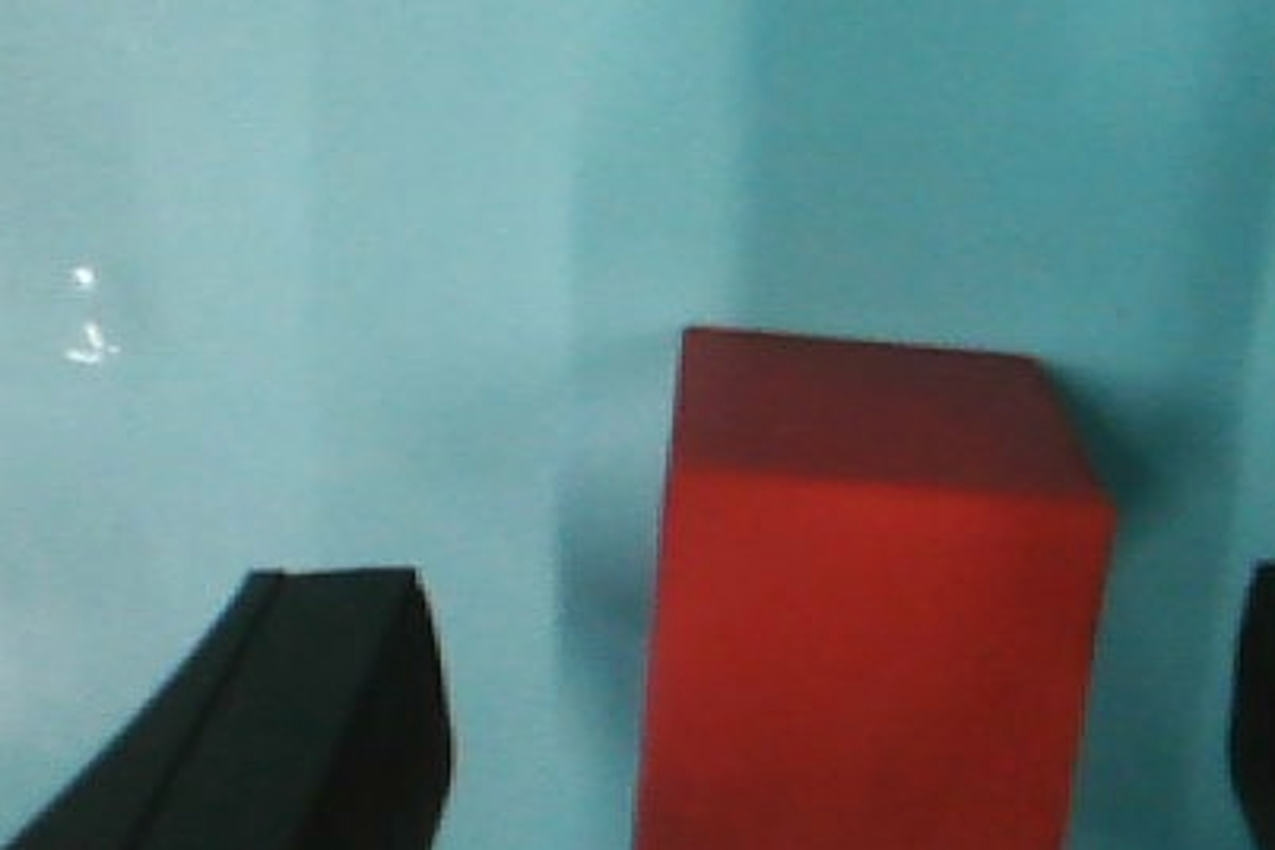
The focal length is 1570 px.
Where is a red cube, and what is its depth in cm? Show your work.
Location: (886, 512)
Endpoints: (659, 598), (1091, 636)
Size in the image = √((1091 - 659)² + (636 - 598)²) = 434 px
Physical size ≈ 3.4 cm
Depth = focal length × physical size / size in the image = 1570 × 3.4 / 434 = 12.3 cm
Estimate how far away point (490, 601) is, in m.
0.162
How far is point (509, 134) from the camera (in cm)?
15.1
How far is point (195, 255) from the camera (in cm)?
15.1
